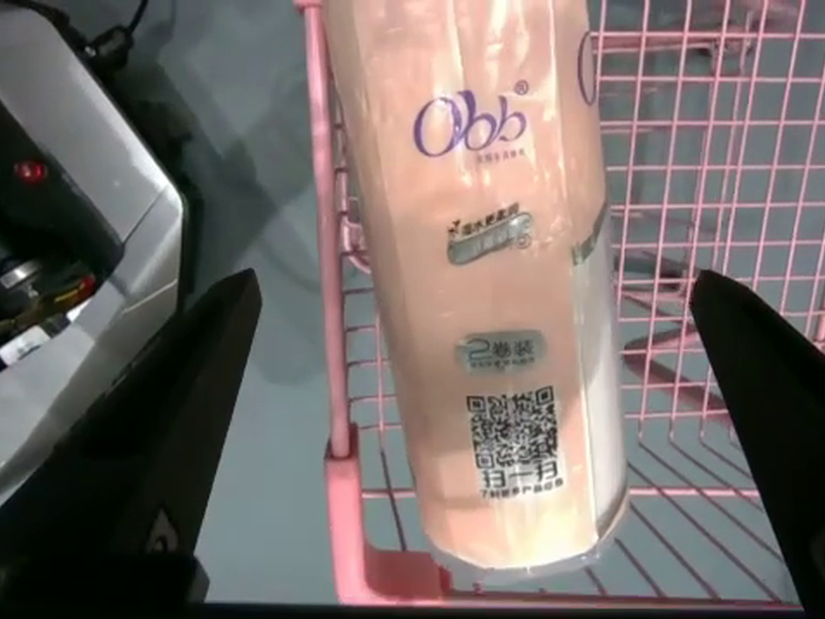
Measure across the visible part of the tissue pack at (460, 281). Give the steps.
Actual size ~ 7.0 cm
Opposite edges: (376, 291), (608, 264)
Size in pixels = sqrt((608 - 376)**2 + (291 - 264)**2) = 234 px
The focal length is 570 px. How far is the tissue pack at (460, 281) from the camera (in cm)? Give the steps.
Depth = focal length * actual size / size in pixels = 570 * 7.0 / 234 = 17.1 cm
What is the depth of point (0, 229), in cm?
63.5
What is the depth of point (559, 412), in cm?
17.3
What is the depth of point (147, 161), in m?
0.588
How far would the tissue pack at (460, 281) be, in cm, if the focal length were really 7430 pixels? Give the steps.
Depth = focal length * actual size / size in pixels = 7430 * 7.0 / 234 = 222.3 cm
